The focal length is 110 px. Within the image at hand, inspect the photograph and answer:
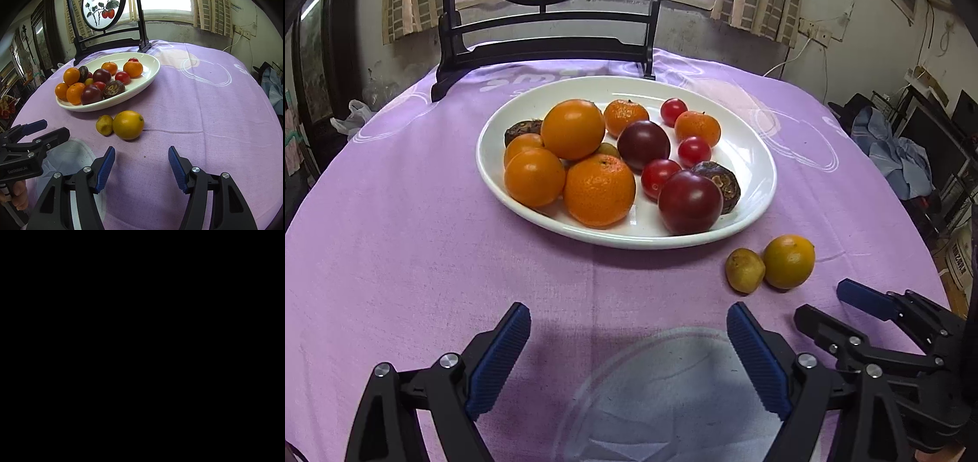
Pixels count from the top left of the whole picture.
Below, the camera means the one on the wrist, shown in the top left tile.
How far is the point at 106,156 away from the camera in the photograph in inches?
3.78

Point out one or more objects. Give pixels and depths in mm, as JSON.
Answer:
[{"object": "orange-yellow fruit", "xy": [128, 124], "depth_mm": 124}, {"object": "small yellow-brown fruit", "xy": [104, 124], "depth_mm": 140}, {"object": "white oval plate", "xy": [150, 70], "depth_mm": 233}, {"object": "round painted screen", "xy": [109, 42], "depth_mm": 375}]

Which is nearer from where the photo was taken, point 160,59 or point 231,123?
point 231,123

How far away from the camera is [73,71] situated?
16.9 cm

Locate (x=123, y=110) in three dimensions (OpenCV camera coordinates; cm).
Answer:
(-3.0, -1.7, 17.9)

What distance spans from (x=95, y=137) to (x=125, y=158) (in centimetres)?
5.7

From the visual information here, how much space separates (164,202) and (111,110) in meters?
0.157

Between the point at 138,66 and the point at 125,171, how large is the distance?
199 millimetres

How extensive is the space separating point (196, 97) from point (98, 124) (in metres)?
0.172

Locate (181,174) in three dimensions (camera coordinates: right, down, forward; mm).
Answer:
(31, 43, 75)

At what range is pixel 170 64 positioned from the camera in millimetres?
265

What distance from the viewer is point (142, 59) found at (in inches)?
10.34

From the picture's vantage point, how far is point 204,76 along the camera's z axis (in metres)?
0.215

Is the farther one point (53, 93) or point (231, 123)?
point (53, 93)

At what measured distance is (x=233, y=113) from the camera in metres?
0.144

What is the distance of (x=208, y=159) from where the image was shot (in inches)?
4.41

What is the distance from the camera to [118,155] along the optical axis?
0.133m
